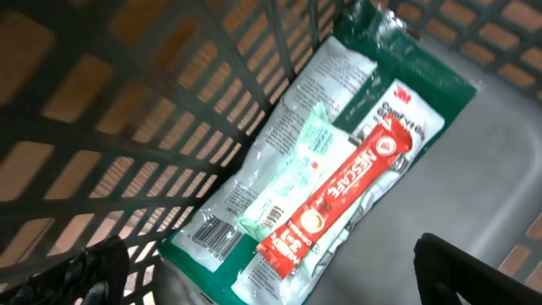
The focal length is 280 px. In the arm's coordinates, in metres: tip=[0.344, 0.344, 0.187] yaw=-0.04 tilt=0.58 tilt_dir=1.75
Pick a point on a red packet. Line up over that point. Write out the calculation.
Red packet: pixel (286, 245)
Spot straight below the gripper: (293, 211)
Error right in the picture ≈ -0.005 m
Error up in the picture ≈ -0.026 m
Picture right, in the arm's axes = (cos(yaw), sin(yaw)) = (cos(-0.04), sin(-0.04)) = (0.999, -0.040)
Picture up, in the arm's axes = (-sin(yaw), cos(yaw)) = (0.040, 0.999)
Move = error right × picture right + error up × picture up = -0.005 × (0.999, -0.040) + (-0.026) × (0.040, 0.999) = (-0.006, -0.026) m
Goal = tip + move = (0.344, 0.344) + (-0.006, -0.026) = (0.338, 0.318) m
Distance to move = √((-0.006)² + (-0.026)²) = 0.027 m
Lined up already (within 0.02 m)? 0.027 ≥ 0.02, so no
